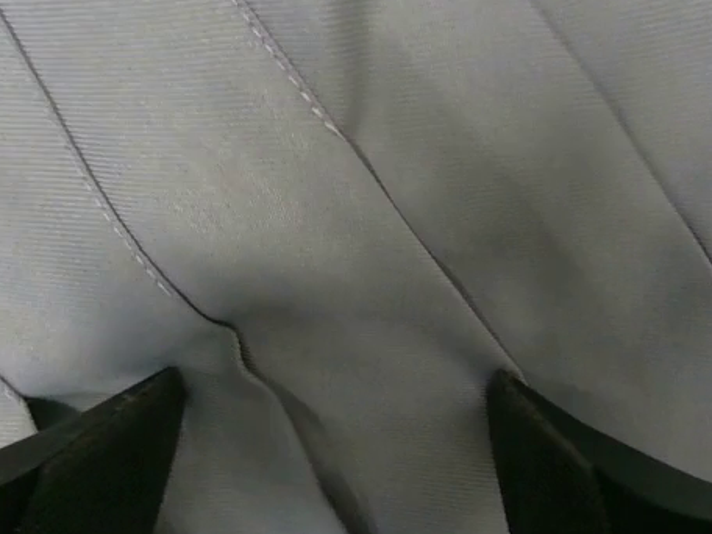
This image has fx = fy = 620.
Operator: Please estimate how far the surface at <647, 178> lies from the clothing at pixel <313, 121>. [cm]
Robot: 7.4
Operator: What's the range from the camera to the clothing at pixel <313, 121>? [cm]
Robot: 13.3
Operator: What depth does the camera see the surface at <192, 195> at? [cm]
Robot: 13.4
